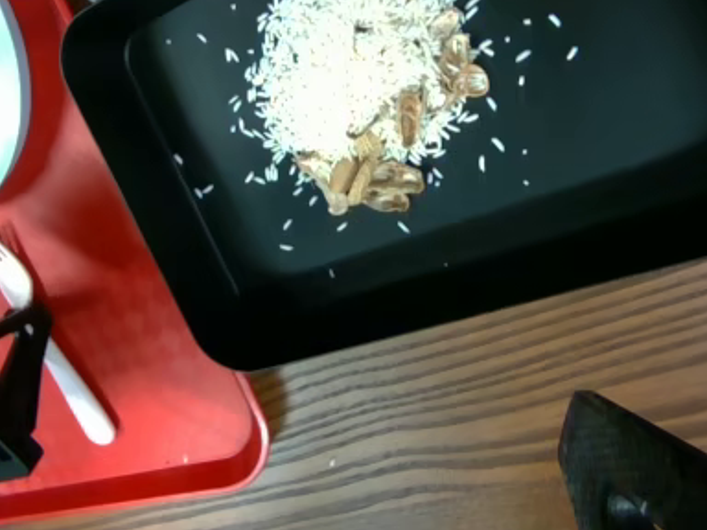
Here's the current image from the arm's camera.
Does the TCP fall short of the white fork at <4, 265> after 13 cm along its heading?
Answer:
yes
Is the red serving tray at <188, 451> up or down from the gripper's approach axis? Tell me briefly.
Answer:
It's down.
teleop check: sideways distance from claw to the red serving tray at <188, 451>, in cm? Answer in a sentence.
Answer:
Laterally, the red serving tray at <188, 451> lies away from the gripper tips by 5.5 cm left.
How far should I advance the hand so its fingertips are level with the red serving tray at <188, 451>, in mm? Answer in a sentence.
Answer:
Only counting the approach direction, the red serving tray at <188, 451> is forward of the fingertip plane by 202 mm.
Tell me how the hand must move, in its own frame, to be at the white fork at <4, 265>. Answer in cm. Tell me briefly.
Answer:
It's 16.9 cm left, 12.0 cm down and 24.7 cm forward.
